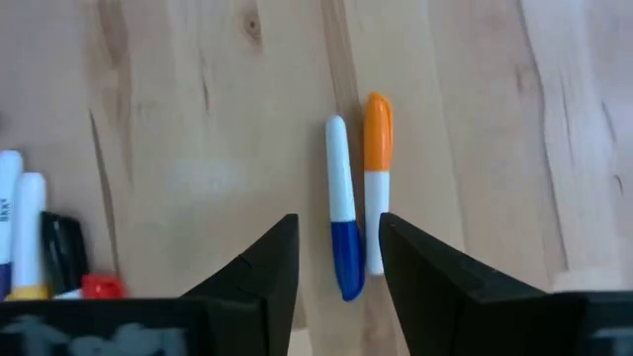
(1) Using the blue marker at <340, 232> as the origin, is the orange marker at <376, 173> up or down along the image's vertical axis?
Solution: up
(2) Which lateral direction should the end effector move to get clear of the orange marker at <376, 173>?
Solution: left
